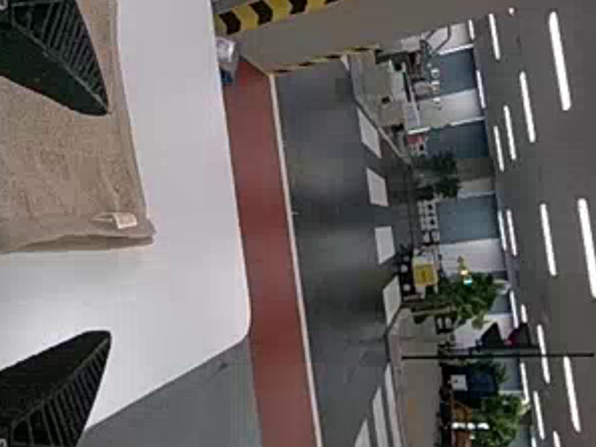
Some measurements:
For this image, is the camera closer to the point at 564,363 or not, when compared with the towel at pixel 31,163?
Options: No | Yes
No

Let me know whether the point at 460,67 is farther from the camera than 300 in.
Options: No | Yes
Yes

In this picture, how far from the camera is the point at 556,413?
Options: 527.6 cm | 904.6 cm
904.6 cm

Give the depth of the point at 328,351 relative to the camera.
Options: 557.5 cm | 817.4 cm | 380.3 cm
380.3 cm

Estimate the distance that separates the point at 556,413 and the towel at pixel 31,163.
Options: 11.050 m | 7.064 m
11.050 m

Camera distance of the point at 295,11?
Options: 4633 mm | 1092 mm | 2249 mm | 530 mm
2249 mm

